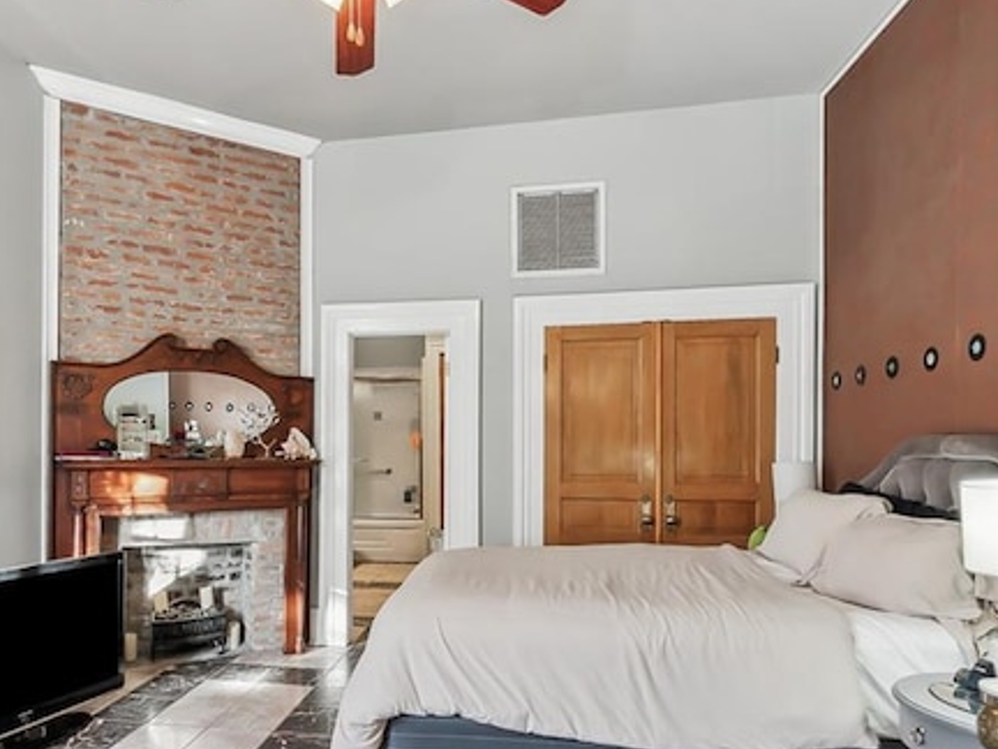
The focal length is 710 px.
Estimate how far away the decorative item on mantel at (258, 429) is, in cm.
446.9
